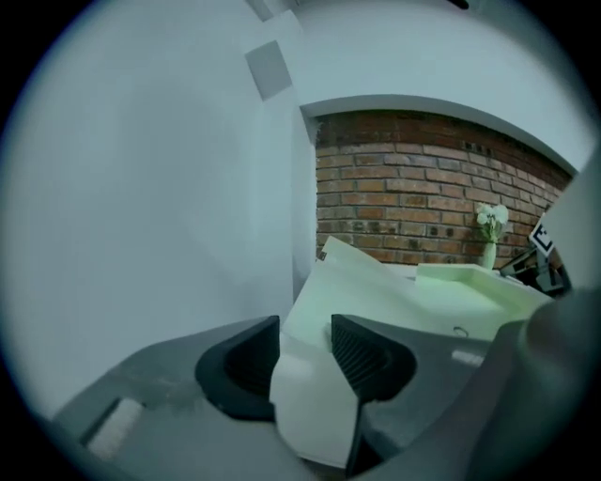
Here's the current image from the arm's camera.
Prompt: Which is the closer of the two, point x=201, y=142 or point x=384, y=230?
Response: It's point x=201, y=142.

Prompt: Find the distance between point x=307, y=155 and the camera. In m, please.
Response: 0.524 m from the camera.

Prompt: How far is it from point x=307, y=155 over to point x=219, y=173? In m, please.
Response: ~0.371 m

Prompt: What distance separates point x=373, y=196 from the camera? In m, please.
Response: The camera is 0.530 m from point x=373, y=196.

Prompt: How far is point x=201, y=142 away from point x=373, y=196? In m, please.
Response: It comes to 0.590 m.

Prompt: Tell me how far into the scene point x=219, y=173 sits, measured from the camera. In m, please.
Response: 0.295 m from the camera.

Prompt: Point x=190, y=294 and point x=221, y=267: which of them is farther from the lens?
Response: Point x=221, y=267, by depth.

